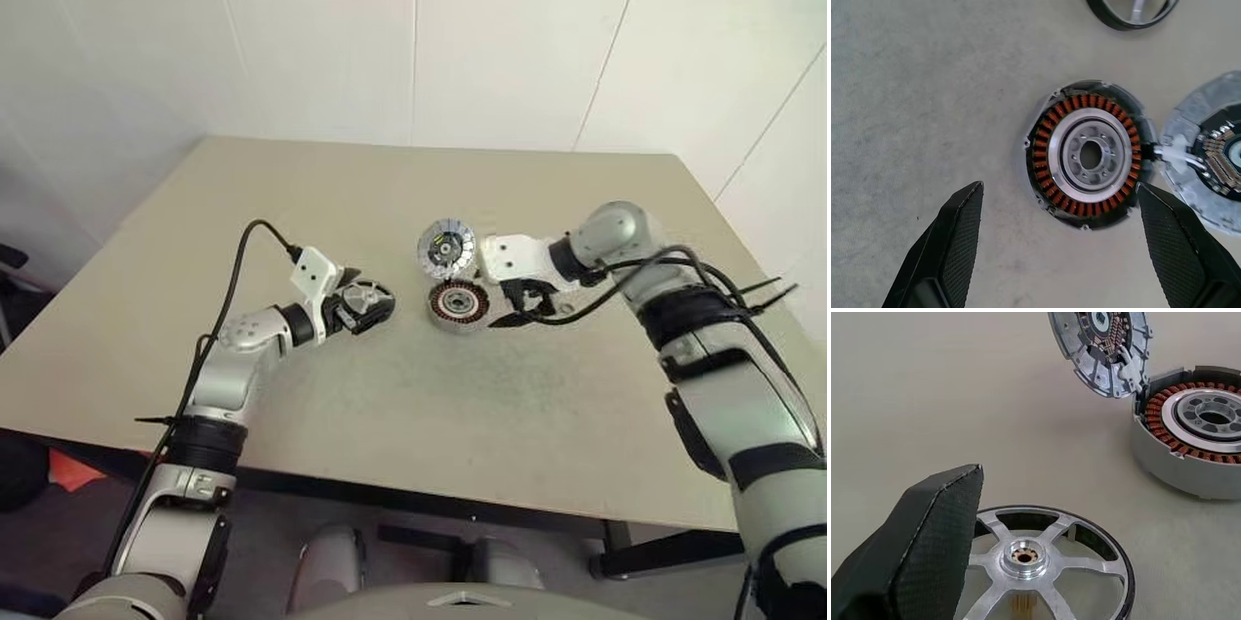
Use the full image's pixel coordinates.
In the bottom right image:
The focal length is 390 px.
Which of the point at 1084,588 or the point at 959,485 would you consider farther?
the point at 1084,588

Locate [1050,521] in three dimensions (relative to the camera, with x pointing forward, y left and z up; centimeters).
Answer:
(16.9, -0.6, -2.4)

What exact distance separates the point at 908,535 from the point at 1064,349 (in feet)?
0.514

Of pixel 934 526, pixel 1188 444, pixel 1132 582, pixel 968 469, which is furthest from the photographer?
pixel 1188 444

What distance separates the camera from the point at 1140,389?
22.5 centimetres

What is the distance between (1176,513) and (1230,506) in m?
0.029

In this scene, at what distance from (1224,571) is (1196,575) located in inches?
0.51

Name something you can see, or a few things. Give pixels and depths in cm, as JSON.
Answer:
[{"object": "rotor", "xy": [1036, 583], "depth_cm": 13.8}]

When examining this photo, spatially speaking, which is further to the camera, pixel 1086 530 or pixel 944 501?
pixel 1086 530

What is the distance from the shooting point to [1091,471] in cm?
21.5

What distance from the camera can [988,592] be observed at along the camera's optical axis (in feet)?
0.442

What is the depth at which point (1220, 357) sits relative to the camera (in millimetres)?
295

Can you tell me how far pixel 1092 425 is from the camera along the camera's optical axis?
0.244 metres

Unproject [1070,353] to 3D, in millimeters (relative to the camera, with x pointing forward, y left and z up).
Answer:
(200, -18, 59)

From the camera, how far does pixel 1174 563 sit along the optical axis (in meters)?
0.169

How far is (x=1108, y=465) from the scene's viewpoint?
0.218m

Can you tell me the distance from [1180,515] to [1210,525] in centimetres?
1.5

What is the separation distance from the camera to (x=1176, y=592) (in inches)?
6.24
